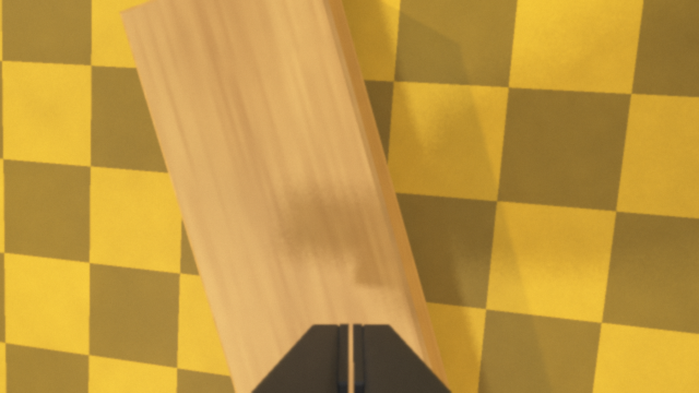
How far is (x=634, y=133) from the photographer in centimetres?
16.3

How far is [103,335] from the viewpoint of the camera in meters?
0.202

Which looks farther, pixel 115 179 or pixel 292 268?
pixel 115 179

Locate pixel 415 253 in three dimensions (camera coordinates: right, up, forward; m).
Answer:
(0.022, -0.019, 0.179)

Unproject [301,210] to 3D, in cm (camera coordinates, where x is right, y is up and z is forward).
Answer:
(-1.3, -0.4, 14.9)

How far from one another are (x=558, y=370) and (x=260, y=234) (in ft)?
0.350

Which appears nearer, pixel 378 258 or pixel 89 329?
pixel 378 258

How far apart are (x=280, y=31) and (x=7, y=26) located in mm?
118

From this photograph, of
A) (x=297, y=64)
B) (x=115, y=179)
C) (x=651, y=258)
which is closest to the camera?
(x=297, y=64)

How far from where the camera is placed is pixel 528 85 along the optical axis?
167mm

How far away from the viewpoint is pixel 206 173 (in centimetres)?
15.3

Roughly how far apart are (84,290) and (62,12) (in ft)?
0.332

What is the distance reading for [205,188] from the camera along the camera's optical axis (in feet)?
0.503

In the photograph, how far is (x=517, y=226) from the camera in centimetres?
17.2

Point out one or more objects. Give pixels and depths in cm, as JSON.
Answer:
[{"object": "block", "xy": [277, 175], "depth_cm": 14.9}]

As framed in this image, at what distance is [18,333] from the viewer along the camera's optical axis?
0.683ft

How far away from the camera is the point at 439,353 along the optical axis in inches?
7.01

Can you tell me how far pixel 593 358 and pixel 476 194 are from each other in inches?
2.54
